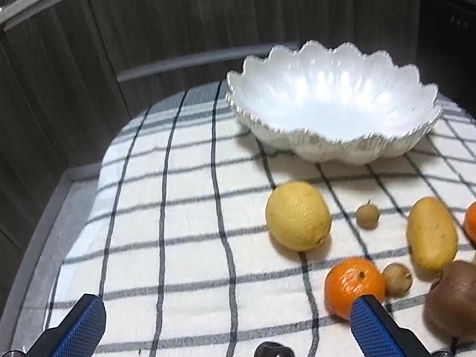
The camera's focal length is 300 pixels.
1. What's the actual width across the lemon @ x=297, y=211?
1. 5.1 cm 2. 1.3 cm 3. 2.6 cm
1
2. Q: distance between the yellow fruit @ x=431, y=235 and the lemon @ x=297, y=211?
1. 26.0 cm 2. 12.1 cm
2
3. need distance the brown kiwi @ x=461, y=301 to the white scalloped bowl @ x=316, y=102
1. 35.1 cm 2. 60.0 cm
1
